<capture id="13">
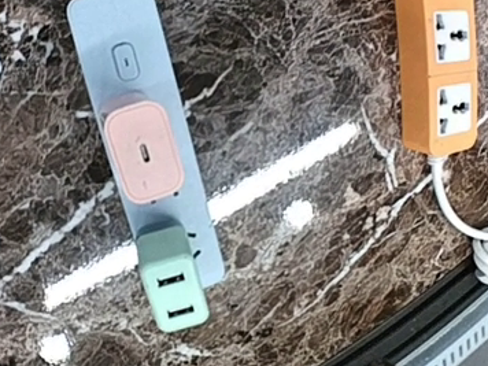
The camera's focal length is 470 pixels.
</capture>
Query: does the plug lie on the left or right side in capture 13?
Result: left
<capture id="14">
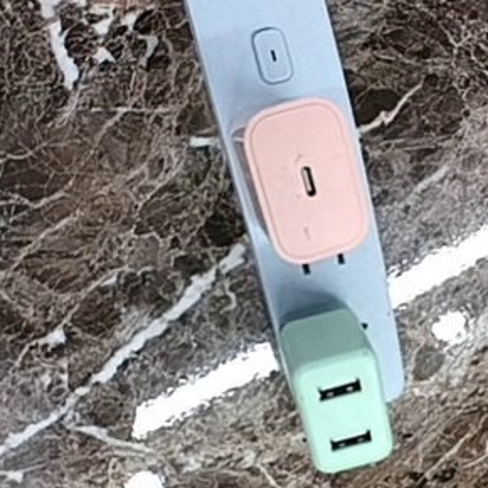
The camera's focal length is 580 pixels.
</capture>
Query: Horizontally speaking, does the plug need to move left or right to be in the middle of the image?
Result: left
